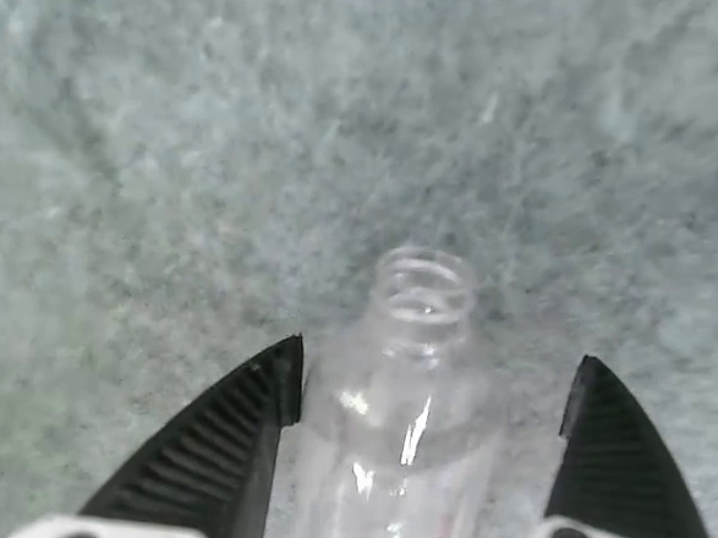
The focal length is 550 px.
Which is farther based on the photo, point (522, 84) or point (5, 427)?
point (5, 427)

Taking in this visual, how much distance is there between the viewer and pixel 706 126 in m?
0.101

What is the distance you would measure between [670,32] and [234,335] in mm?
109

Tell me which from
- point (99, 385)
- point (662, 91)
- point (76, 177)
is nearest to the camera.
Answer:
point (662, 91)

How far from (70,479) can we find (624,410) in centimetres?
15.4

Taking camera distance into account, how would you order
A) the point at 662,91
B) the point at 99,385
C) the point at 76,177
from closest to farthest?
1. the point at 662,91
2. the point at 76,177
3. the point at 99,385

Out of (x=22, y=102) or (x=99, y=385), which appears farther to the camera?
(x=99, y=385)

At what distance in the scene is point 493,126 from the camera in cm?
10.5

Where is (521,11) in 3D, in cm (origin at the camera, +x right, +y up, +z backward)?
(2.8, 4.4, -9.6)

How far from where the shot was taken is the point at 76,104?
0.368 ft

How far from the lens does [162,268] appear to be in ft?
0.421

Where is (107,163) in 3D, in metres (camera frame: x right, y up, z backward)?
(-0.053, 0.022, -0.117)

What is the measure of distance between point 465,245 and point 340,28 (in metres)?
0.049

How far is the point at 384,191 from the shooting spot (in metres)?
0.113

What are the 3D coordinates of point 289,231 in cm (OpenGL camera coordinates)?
(-1.5, 0.8, -12.0)

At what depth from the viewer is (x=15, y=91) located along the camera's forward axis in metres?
0.112

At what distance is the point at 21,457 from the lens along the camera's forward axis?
16.3 centimetres

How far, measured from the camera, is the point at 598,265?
116 mm

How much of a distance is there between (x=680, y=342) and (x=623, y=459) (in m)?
0.044

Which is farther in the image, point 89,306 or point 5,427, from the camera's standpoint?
point 5,427

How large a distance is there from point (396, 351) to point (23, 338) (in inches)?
3.79

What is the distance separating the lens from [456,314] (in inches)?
4.70

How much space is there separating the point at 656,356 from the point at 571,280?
0.028 m
